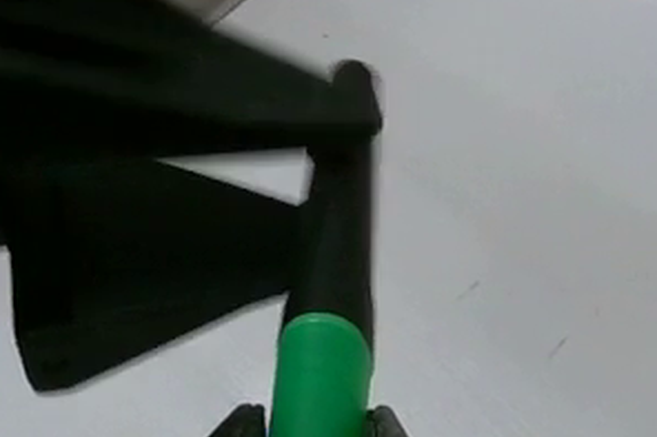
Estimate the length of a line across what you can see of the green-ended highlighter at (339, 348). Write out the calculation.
Physical span ≈ 1.6 cm
Edge pixels: (280, 343), (372, 352)
Span in the image = √((372 − 280)² + (352 − 343)²) = 92 px
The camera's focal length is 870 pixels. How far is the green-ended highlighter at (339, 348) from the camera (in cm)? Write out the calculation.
Depth = focal length × physical span ÷ span in the image = 870 × 1.6 ÷ 92 = 15.1 cm
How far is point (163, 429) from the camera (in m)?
0.531
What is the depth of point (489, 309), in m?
0.527
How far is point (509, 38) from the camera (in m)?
0.617
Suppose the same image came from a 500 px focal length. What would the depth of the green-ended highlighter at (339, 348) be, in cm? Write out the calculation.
Depth = focal length × physical span ÷ span in the image = 500 × 1.6 ÷ 92 = 8.7 cm
